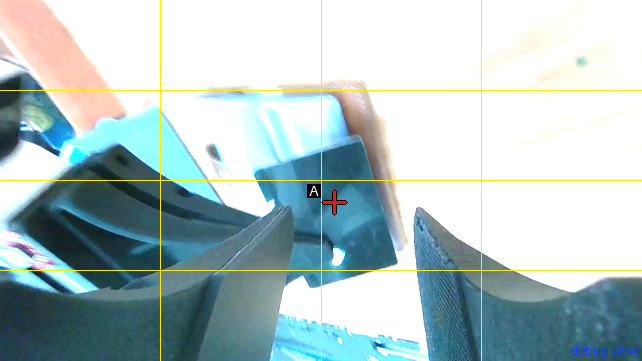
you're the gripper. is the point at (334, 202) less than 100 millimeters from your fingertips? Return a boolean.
True
